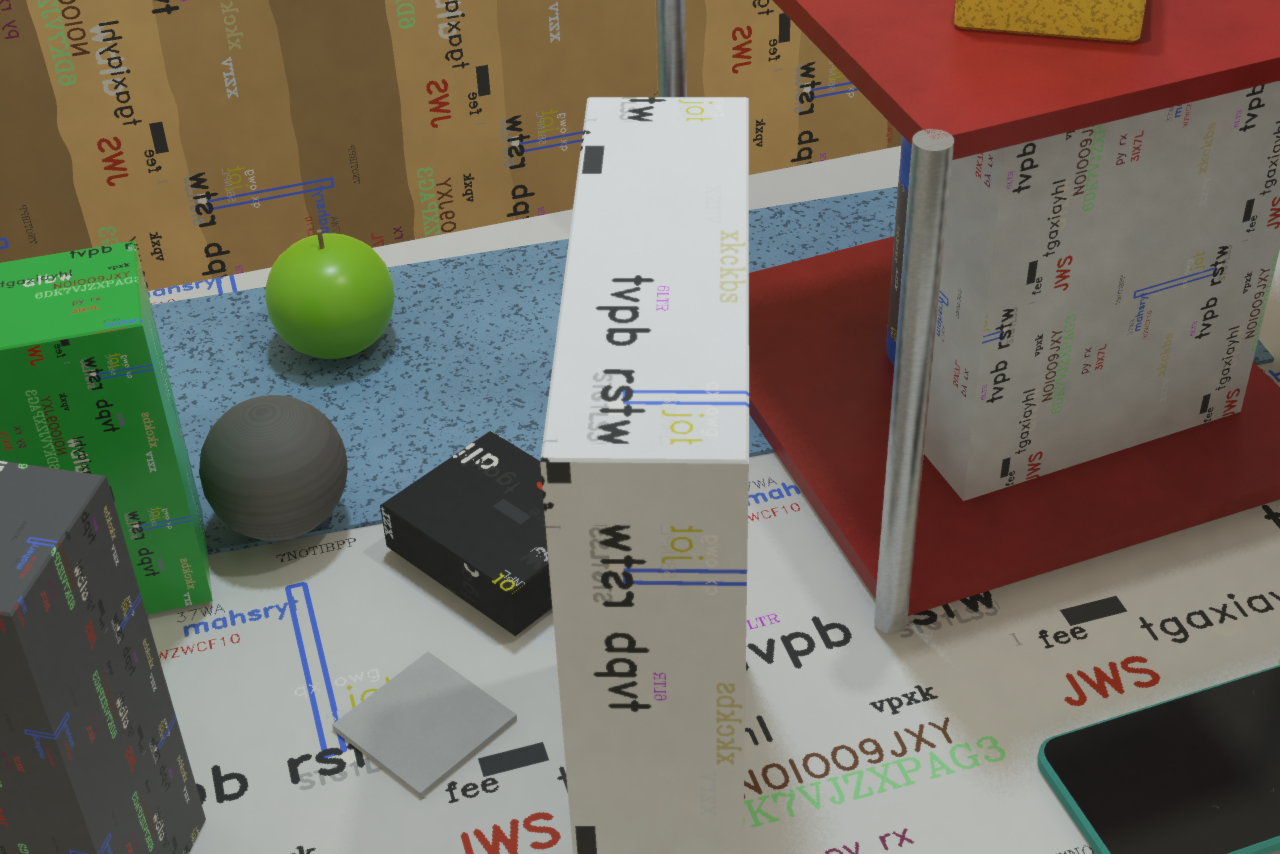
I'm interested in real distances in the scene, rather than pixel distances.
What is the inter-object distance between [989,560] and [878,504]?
5.9 cm

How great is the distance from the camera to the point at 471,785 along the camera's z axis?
2.433 feet

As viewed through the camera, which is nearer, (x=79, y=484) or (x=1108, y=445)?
(x=79, y=484)

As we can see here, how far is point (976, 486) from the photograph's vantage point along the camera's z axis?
2.752 ft

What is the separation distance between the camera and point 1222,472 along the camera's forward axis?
0.853m

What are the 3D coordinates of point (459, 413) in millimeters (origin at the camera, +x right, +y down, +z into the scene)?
(-90, -7, 917)

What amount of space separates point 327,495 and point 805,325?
27.1 cm

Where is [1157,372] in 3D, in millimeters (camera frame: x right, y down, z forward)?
(238, -25, 841)

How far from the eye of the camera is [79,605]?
605 mm

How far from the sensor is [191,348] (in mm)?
964

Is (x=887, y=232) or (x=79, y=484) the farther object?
(x=887, y=232)

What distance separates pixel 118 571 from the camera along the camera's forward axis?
629 mm

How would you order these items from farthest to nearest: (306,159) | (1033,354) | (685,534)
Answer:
(306,159) → (1033,354) → (685,534)

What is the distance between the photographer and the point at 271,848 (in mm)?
721

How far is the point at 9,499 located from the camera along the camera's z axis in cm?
60.3

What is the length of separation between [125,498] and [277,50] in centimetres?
62.8

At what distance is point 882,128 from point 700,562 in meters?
1.080

